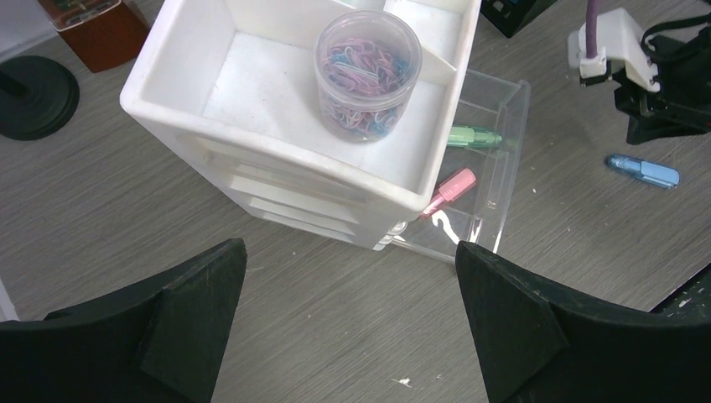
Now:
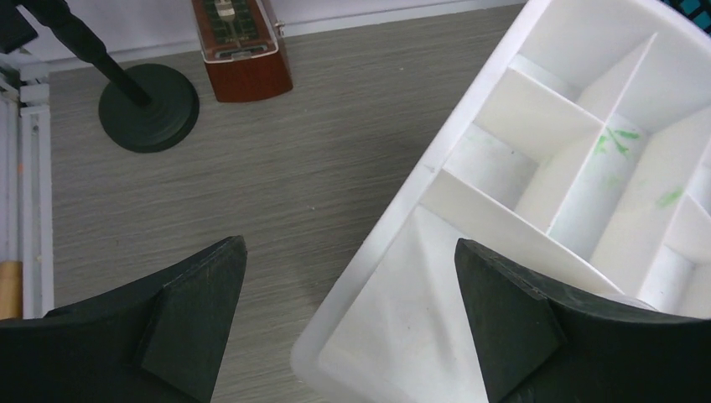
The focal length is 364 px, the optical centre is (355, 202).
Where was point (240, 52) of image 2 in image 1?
[87, 13]
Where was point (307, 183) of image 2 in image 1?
hidden
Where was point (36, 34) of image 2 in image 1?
out of view
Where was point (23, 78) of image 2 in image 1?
out of view
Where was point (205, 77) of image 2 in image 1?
[71, 53]
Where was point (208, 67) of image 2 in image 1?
[63, 36]
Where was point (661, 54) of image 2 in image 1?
out of view
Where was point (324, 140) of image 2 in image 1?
hidden
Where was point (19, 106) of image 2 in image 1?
out of view
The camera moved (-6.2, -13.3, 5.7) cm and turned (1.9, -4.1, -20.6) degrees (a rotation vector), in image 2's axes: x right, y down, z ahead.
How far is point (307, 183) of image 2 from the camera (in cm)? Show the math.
Match in image 1: hidden, so can't triangulate
Depth by eye ≈ 41.7 cm
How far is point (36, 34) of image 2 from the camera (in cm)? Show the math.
Match in image 1: out of view, so can't triangulate
Depth by eye ≈ 25.9 cm
